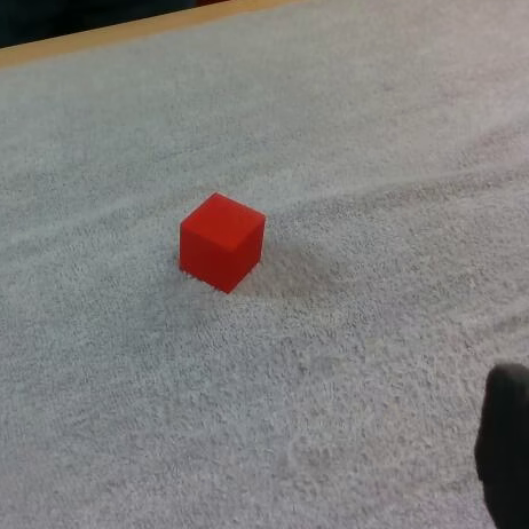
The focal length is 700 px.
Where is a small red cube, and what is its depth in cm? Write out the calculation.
Pixel: (221, 236)
Opposite edges: (201, 280), (239, 204)
Size in pixels = √((239 - 201)² + (280 - 204)²) = 85 px
Physical size ≈ 5.2 cm
Depth = focal length × physical size / size in pixels = 700 × 5.2 / 85 = 42.8 cm
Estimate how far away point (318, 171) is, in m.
0.516
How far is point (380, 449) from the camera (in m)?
0.349
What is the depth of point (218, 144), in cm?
54.3
